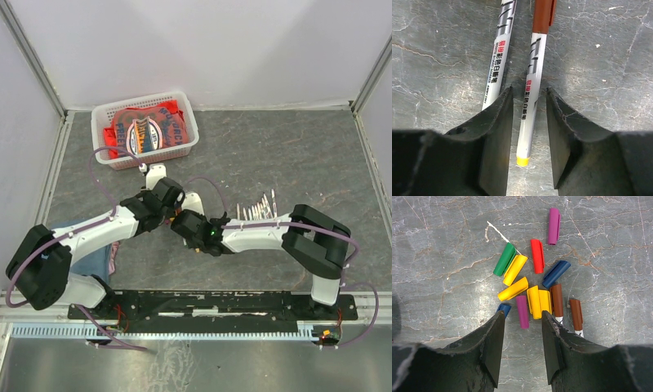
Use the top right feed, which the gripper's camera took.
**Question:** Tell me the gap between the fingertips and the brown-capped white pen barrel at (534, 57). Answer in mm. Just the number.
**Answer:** 28

